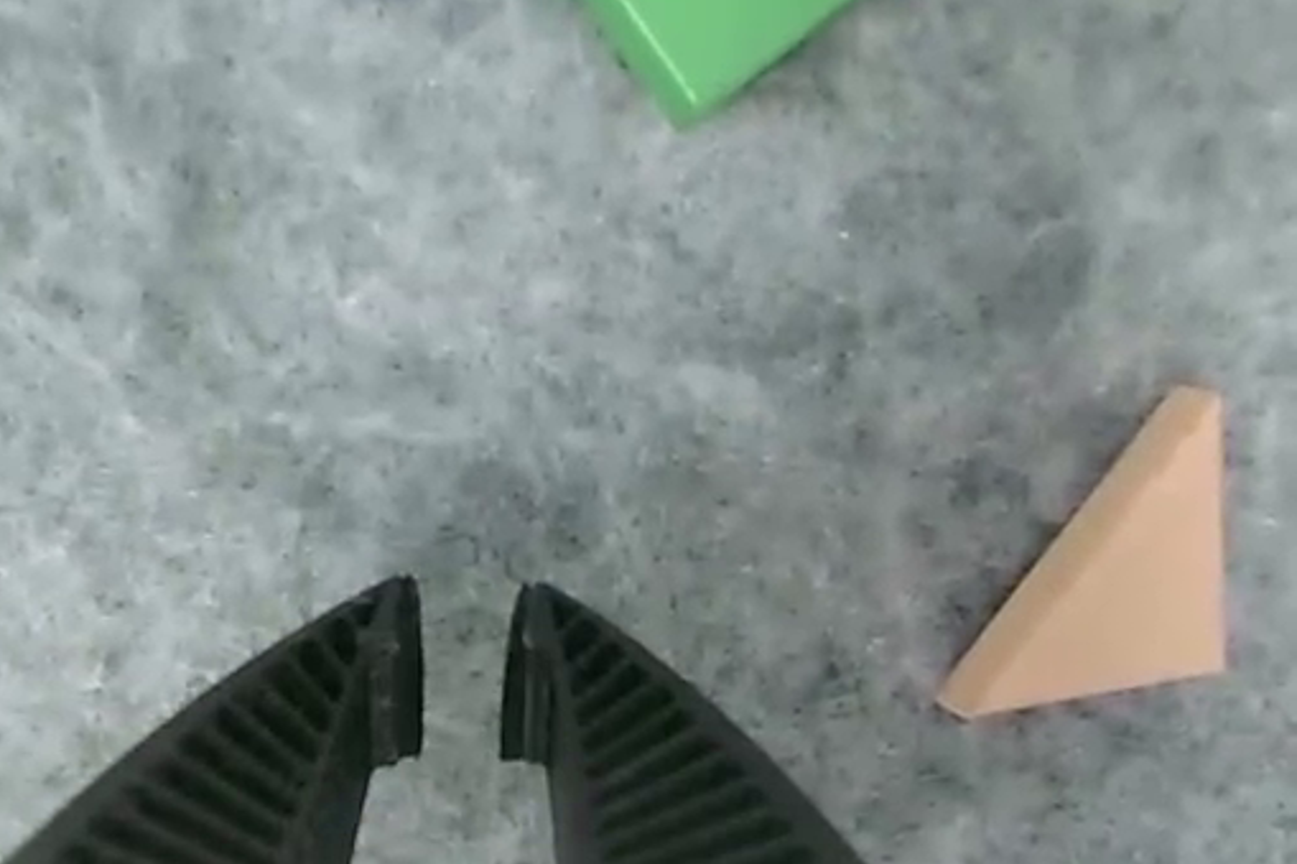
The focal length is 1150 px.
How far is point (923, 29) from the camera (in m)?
0.136
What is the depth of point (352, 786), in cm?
10.6
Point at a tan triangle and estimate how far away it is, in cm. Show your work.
Pixel: (1107, 574)
Endpoints: (1057, 532), (1224, 663)
Apparent size = √((1224 − 1057)² + (663 − 532)²) = 212 px
Actual size ≈ 2.5 cm
Depth = focal length × actual size ÷ apparent size = 1150 × 2.5 ÷ 212 = 13.6 cm
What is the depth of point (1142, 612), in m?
0.137
